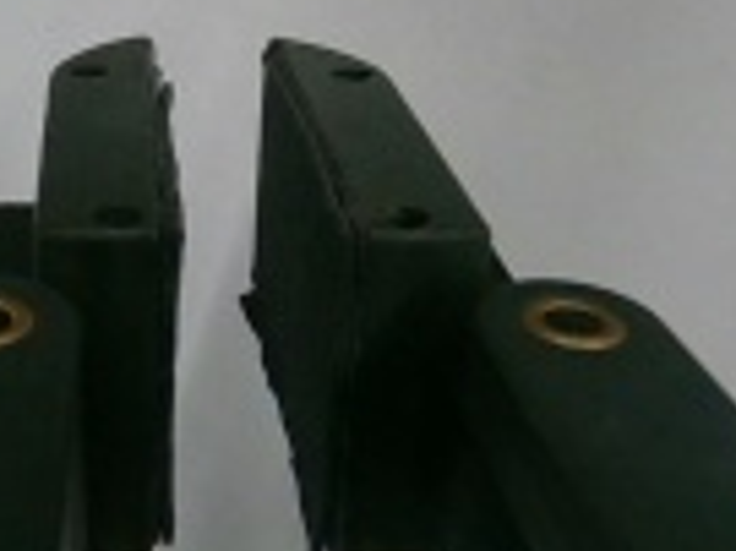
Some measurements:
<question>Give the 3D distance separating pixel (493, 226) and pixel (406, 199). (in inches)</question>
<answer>2.8</answer>
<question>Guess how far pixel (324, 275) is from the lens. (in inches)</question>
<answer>3.4</answer>
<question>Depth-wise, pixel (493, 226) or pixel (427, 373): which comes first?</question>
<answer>pixel (427, 373)</answer>
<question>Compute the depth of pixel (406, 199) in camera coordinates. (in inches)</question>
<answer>3.3</answer>
